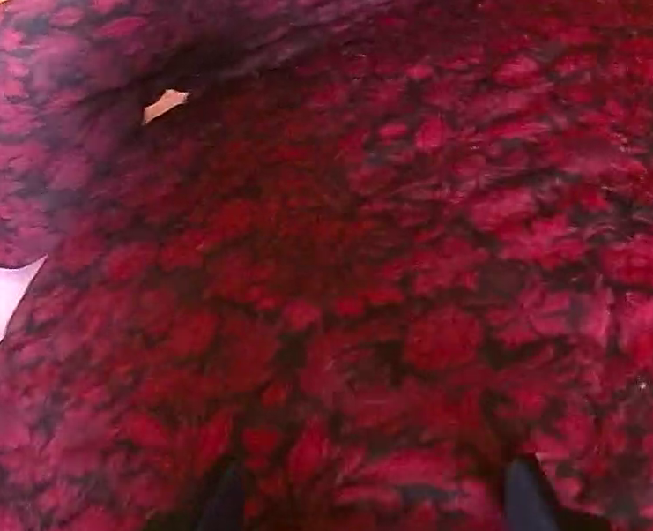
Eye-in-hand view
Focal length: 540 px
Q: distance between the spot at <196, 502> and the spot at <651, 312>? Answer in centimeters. ~11.5 centimeters
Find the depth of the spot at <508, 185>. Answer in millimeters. ~165 millimeters
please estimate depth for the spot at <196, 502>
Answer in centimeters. ~9.2 centimeters
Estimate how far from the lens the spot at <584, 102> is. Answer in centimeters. ~17.8 centimeters
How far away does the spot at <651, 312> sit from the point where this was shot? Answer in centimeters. ~12.0 centimeters
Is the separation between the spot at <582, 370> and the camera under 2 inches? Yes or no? no
